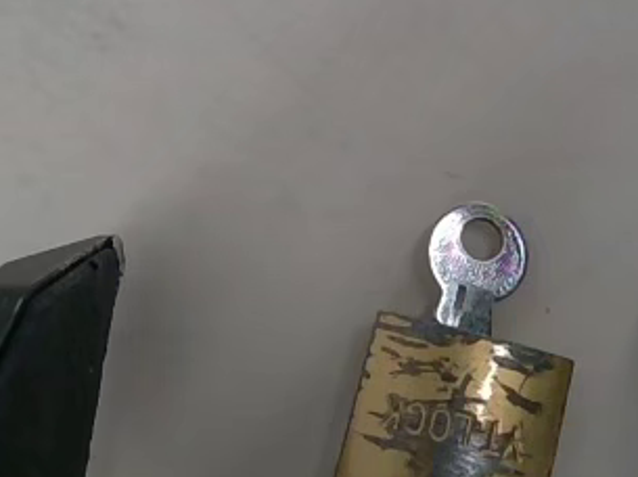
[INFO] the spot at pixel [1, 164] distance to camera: 10.9 centimetres
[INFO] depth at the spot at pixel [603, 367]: 9.9 centimetres
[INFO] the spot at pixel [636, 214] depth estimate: 10.3 centimetres
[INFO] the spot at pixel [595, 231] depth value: 10.2 centimetres
